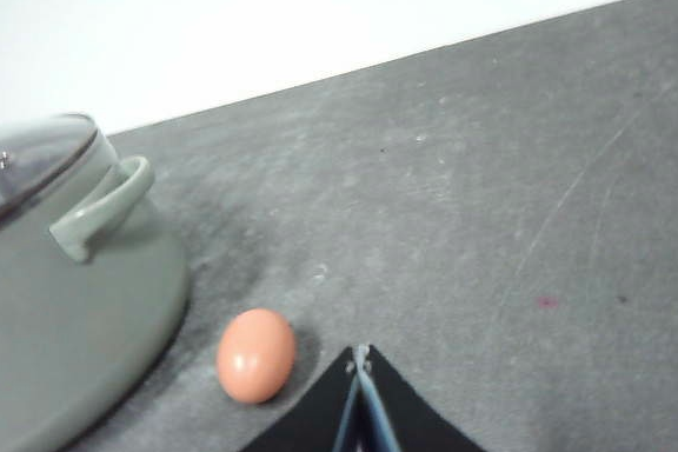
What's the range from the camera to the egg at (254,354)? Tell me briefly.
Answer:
285 millimeters from the camera.
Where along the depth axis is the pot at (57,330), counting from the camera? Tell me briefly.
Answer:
The depth is 279 millimeters.
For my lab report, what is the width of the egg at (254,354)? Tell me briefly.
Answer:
I'd put it at 43 millimeters.
